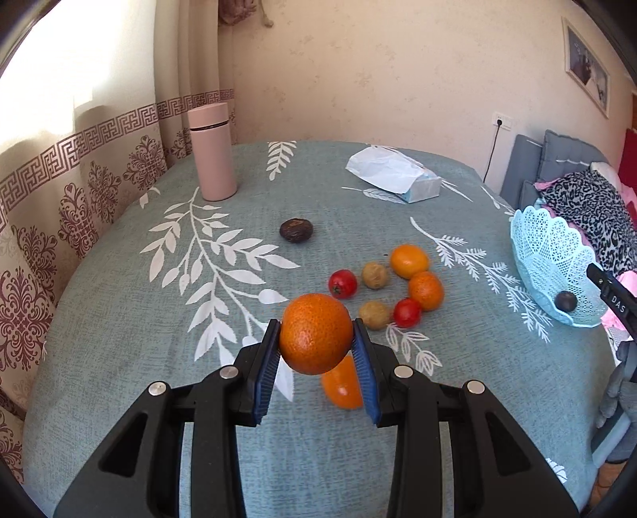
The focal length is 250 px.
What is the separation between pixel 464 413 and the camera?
0.178 ft

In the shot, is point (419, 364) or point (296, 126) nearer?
point (419, 364)

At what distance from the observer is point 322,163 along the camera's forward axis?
0.476m

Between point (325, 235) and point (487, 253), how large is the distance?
0.247 metres

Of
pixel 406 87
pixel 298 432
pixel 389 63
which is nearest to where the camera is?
pixel 298 432

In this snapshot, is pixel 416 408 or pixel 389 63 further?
pixel 389 63

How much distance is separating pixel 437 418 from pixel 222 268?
257mm

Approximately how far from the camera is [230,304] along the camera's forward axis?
230 millimetres

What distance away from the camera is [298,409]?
0.159 m

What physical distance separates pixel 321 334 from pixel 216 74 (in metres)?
0.897

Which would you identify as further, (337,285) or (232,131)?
(232,131)

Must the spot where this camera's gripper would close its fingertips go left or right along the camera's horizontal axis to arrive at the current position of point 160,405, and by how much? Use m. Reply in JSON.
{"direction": "left", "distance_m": 0.046}

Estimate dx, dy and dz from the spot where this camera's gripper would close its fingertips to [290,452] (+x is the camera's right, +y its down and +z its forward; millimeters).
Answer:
(-17, 96, 2)

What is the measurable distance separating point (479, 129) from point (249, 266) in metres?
1.539

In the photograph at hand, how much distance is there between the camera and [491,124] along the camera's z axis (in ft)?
3.359

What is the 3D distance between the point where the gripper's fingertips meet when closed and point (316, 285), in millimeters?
124

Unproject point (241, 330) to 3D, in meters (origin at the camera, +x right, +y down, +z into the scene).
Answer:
(-0.068, 0.061, 0.209)

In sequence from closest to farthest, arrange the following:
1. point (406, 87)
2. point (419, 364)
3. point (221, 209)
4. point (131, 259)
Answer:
point (419, 364)
point (131, 259)
point (221, 209)
point (406, 87)

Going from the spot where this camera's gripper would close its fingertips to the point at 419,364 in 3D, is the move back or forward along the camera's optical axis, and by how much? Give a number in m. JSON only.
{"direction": "forward", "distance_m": 0.058}

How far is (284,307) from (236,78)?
1.182 meters

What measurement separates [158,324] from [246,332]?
9.5 cm

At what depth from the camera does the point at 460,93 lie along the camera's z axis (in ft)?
3.049

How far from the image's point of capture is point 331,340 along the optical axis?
9.9 cm

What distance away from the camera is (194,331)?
203 mm

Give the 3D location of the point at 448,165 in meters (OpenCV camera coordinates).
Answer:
(0.338, -0.249, 0.523)

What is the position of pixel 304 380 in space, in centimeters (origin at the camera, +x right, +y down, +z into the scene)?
(-0.9, 9.2, 17.8)

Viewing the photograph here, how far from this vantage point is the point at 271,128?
1.077 m
